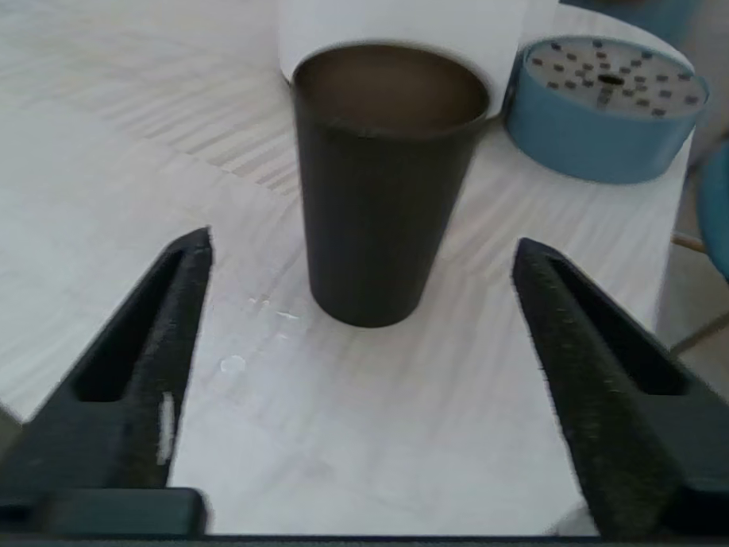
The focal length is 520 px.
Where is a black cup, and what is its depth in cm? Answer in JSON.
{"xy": [390, 100], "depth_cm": 23.3}
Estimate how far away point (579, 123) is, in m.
0.341
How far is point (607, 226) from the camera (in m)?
0.332
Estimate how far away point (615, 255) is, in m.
0.316
